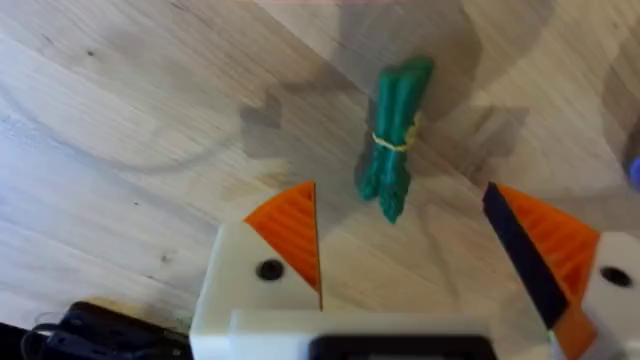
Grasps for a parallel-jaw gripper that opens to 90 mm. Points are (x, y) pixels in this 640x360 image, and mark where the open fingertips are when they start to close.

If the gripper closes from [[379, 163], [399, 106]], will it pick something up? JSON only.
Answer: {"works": false, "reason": "too_narrow"}

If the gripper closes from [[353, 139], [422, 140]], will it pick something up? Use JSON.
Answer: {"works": true}

